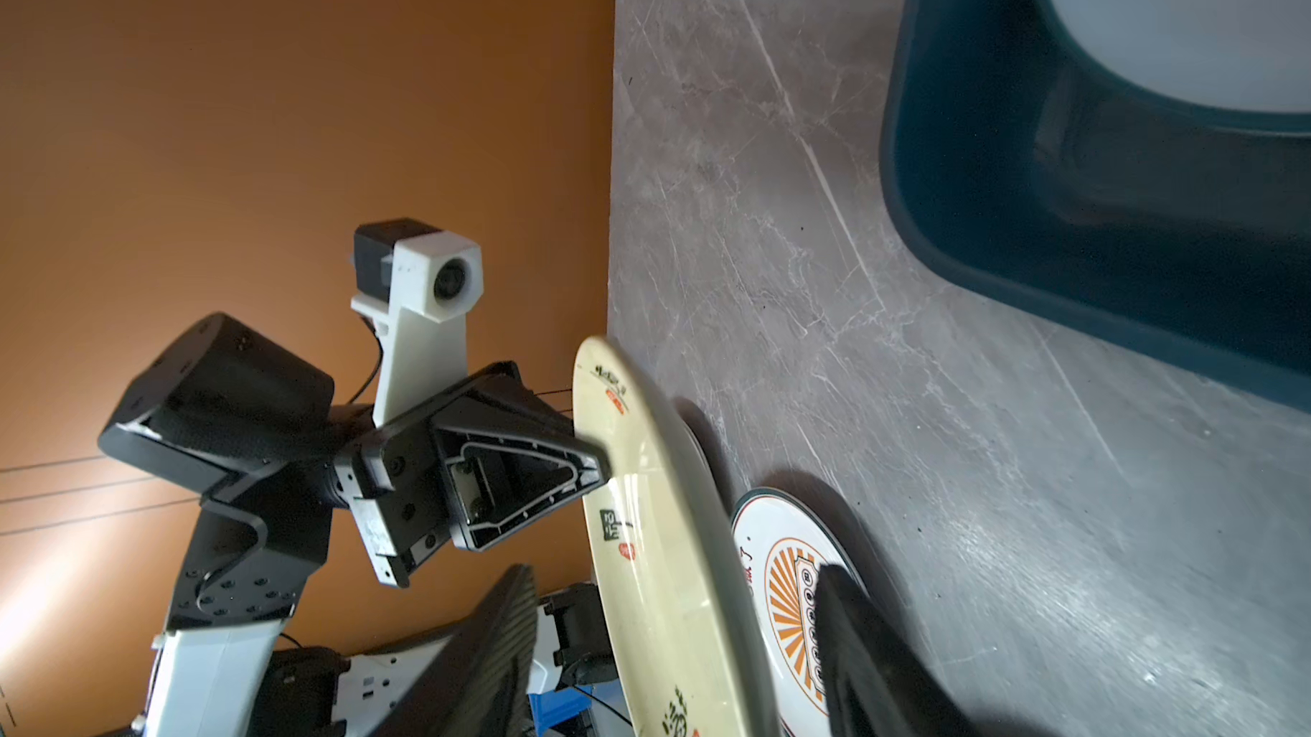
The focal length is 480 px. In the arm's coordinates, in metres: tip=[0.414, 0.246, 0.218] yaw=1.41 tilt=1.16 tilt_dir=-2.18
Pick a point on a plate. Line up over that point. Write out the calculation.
Plate: at (653, 598)
Going straight down, the gripper lands at: (1147, 437)
Error right in the image ≈ -0.086 m
Error up in the image ≈ -0.061 m
Image right, in the arm's axes = (cos(yaw), sin(yaw)) = (cos(1.41), sin(1.41)) = (0.160, 0.987)
Image up, in the arm's axes = (-sin(yaw), cos(yaw)) = (-0.987, 0.160)
Move = error right * image right + error up * image up = -0.086 * (0.160, 0.987) + (-0.061) * (-0.987, 0.160) = (0.046, -0.095) m
New position = tip + move = (0.414, 0.246) + (0.046, -0.095) = (0.460, 0.151) m
Length of the move = sqrt(0.046^2 + (-0.095)^2) = 0.106 m
Lined up before moving (within 0.02 m)? 0.106 >= 0.02, so no
